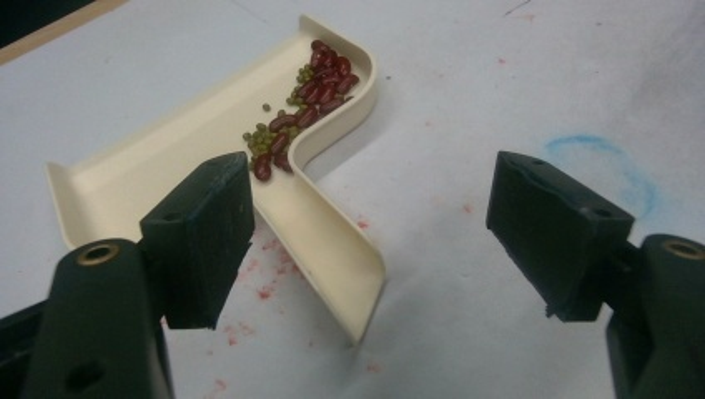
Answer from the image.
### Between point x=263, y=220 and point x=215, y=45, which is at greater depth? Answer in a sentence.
Point x=215, y=45, it's more distant.

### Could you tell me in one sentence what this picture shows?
A dark two-fingered gripper is open above a white surface with reddish and blue marks, near a cream-coloured tray holding dark red beans and small green ones.

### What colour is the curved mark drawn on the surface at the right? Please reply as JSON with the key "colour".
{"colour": "light blue"}

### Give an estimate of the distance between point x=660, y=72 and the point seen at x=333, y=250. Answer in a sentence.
It comes to 7.2 inches.

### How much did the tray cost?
Can't tell from the photo.

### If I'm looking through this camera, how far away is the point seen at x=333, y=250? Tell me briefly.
About 6.2 inches from the camera.

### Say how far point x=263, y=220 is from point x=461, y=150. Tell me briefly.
4.0 inches or so.

